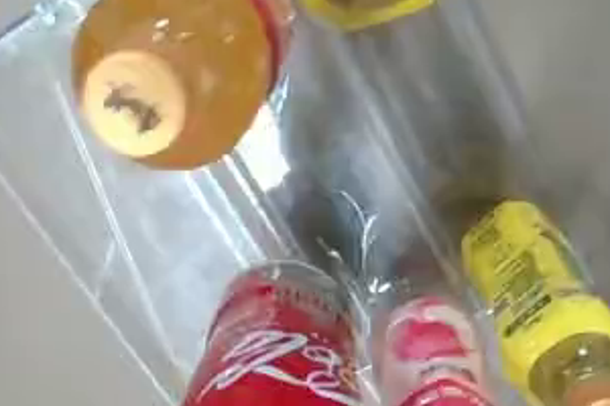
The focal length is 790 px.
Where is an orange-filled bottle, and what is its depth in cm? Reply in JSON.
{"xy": [179, 49], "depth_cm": 22.5}
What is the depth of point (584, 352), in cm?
37.1
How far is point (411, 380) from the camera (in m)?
0.405
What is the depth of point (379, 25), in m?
0.481
